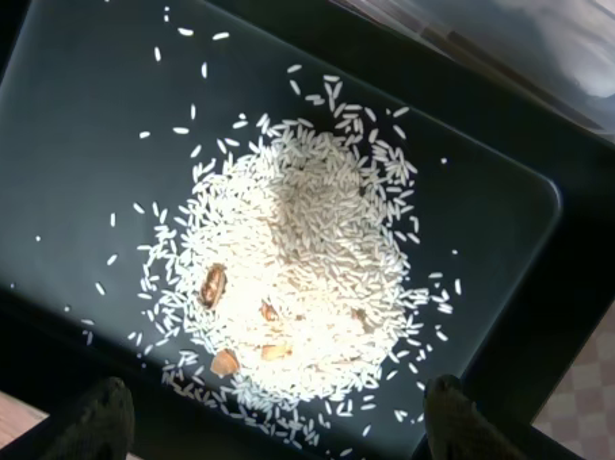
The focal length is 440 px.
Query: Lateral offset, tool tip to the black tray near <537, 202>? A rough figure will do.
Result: Maybe 12 cm right.
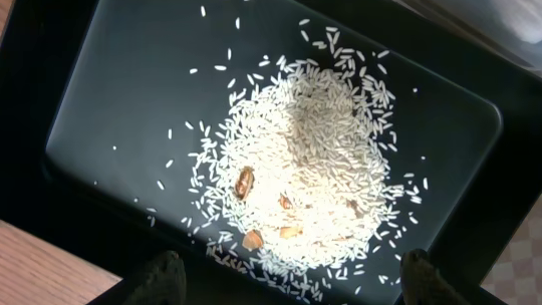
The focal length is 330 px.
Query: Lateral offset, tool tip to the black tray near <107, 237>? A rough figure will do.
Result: Maybe 11 cm left.
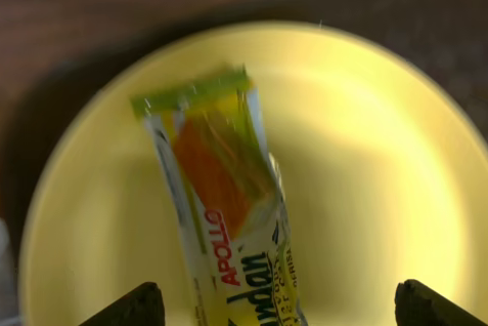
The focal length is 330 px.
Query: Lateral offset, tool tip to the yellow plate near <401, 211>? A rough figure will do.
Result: Maybe 6 cm right.
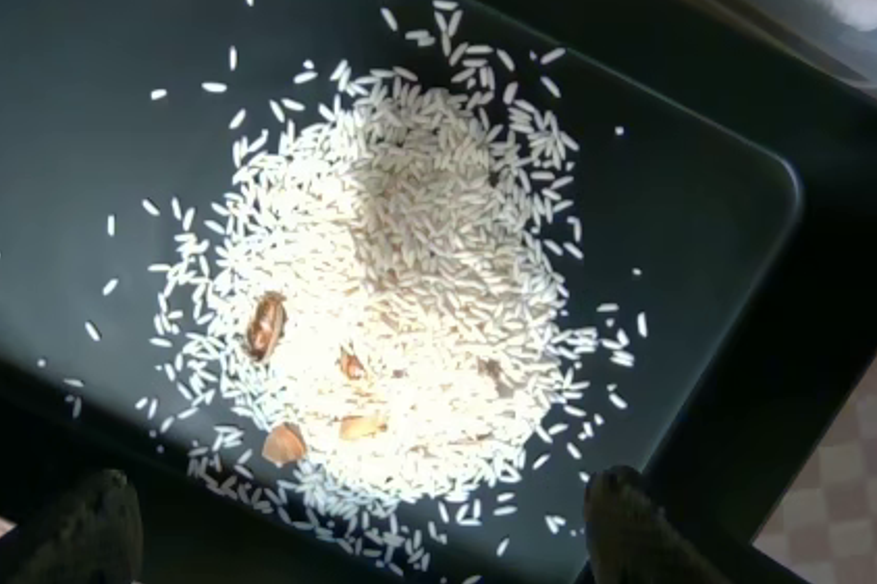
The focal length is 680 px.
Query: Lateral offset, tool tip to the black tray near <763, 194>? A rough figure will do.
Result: Maybe 12 cm right.
